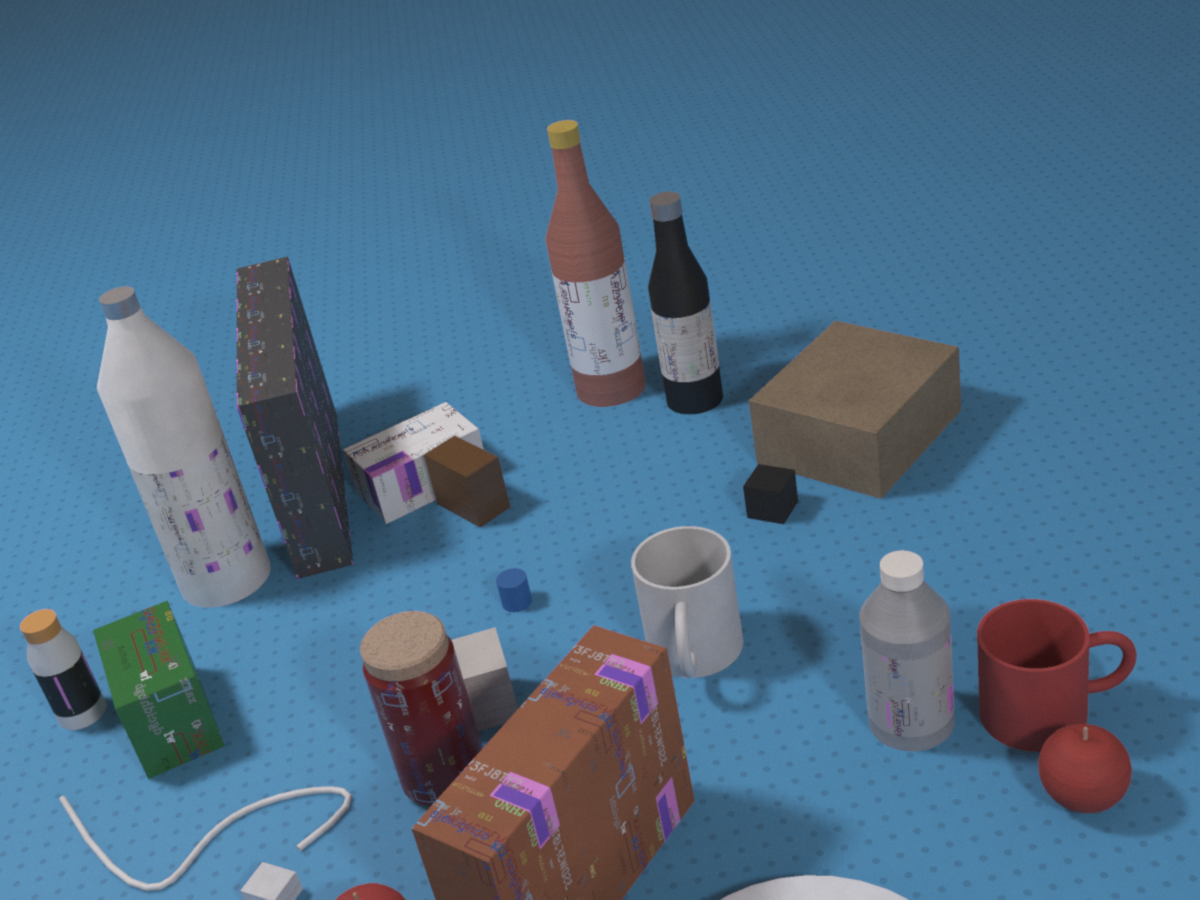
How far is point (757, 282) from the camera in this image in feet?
5.776

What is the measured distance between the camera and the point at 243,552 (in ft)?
4.579

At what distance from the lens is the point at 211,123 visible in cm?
253.5

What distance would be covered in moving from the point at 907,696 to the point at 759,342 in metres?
0.634

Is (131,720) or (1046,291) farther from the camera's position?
(1046,291)

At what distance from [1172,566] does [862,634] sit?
12.70 inches

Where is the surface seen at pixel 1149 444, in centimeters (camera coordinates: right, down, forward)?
(50.7, -0.5, 138.2)

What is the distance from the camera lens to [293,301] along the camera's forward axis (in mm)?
1494

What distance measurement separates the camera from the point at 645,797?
3.434ft

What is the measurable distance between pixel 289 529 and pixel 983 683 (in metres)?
0.648

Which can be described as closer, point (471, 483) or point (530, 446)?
point (471, 483)

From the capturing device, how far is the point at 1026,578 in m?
1.257

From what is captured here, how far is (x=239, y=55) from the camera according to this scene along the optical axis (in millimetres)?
2827

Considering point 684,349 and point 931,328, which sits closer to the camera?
point 684,349

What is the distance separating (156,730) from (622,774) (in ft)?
1.385

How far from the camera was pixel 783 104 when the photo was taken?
219.6 cm

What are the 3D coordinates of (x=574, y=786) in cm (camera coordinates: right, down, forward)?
(-1.6, 21.6, 96.3)
